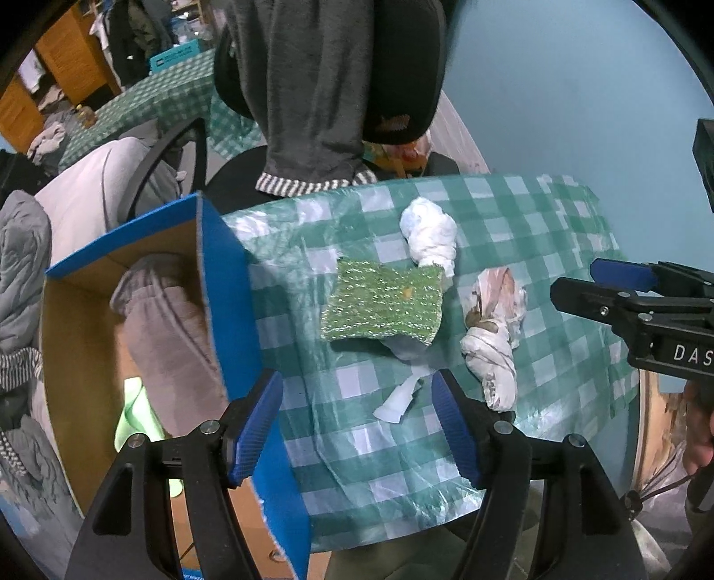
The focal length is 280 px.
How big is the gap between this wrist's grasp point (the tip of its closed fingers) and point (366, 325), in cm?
8.6

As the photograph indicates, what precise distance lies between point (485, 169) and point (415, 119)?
0.393 m

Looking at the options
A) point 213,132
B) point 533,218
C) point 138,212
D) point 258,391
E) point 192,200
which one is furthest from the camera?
point 213,132

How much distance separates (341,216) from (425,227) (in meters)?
0.092

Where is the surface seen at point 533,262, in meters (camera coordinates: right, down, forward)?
(0.221, -0.048, 0.287)

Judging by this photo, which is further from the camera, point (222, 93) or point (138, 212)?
point (138, 212)

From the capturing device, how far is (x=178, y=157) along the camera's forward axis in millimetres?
1082

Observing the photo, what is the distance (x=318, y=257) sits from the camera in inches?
10.69

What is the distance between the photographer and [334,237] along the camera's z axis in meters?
0.278

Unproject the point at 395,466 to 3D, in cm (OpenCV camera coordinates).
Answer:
(3.8, 16.2, 23.1)

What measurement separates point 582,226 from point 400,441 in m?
0.406

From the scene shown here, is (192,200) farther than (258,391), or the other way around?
(192,200)

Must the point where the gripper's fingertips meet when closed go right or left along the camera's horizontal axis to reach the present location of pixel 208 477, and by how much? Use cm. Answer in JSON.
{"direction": "left", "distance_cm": 3.9}

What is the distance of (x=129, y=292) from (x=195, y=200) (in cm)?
12.0

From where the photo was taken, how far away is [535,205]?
0.307 metres

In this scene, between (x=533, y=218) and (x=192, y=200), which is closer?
(x=192, y=200)

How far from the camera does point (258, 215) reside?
278 millimetres

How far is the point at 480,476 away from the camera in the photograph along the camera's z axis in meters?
0.060

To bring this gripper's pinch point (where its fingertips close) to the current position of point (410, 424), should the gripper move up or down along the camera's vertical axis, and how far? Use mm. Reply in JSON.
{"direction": "down", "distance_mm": 84}

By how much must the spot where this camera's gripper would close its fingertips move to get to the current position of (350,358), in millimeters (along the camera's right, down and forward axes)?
(-4, 19, 122)

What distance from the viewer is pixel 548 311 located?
275mm

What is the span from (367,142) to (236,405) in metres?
0.893

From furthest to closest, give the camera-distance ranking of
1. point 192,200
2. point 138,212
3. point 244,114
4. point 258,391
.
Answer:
point 138,212, point 244,114, point 192,200, point 258,391

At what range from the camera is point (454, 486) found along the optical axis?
8.92 inches

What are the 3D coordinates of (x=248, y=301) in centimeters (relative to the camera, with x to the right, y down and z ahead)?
(-10.2, 0.1, 24.7)

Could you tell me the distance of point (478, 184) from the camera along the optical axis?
12.06 inches

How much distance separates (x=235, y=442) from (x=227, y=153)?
143.3 cm
